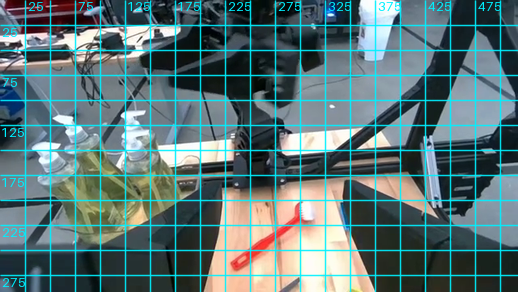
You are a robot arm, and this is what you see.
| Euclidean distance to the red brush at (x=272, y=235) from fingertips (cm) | 42.6 |
